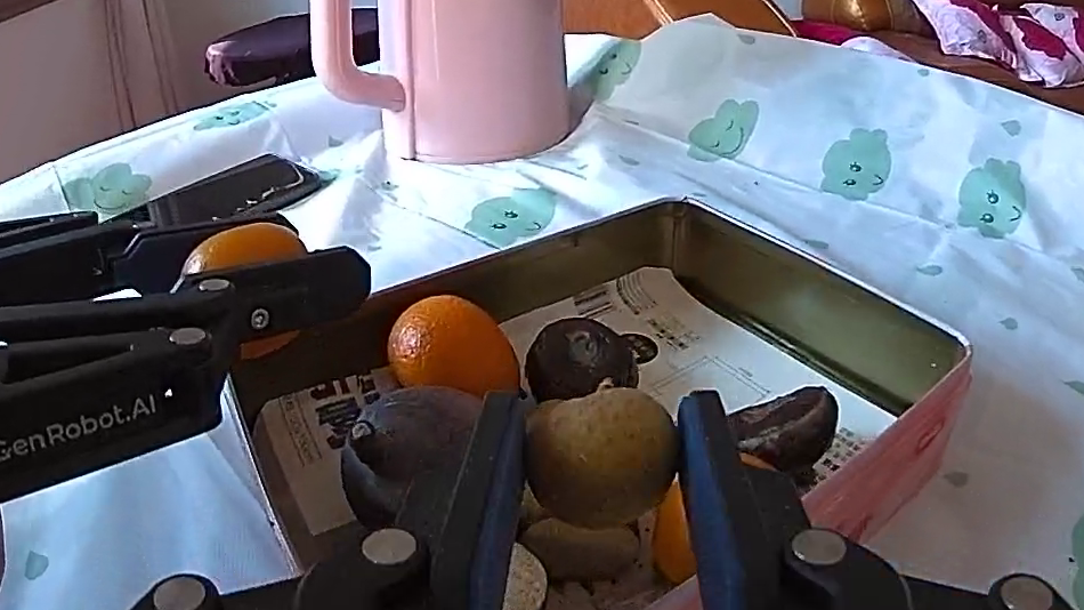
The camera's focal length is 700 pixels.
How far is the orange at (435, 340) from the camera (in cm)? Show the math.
Physical size: about 4.1 cm
Edge pixels: (390, 334), (515, 353)
Size in pixels = sqrt((515 - 390)^2 + (353 - 334)^2) = 126 px
Depth = focal length * physical size / size in pixels = 700 * 4.1 / 126 = 22.8 cm
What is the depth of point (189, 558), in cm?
17.4
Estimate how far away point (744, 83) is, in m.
0.488
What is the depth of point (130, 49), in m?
1.728
